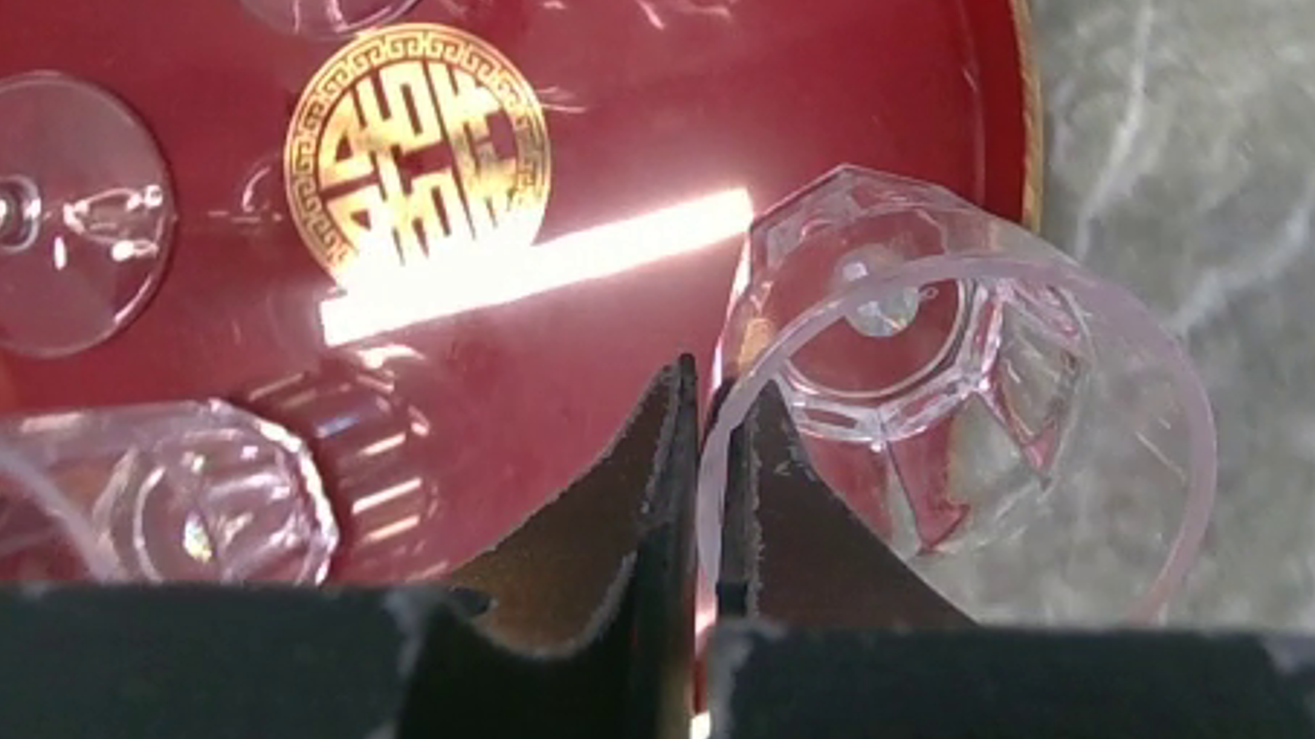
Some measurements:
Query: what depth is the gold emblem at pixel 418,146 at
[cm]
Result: 28.4 centimetres
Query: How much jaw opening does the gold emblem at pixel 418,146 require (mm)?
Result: 68 millimetres
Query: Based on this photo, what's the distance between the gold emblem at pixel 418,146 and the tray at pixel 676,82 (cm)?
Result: 6.7 centimetres
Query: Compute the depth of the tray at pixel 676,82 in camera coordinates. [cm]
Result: 27.7 centimetres
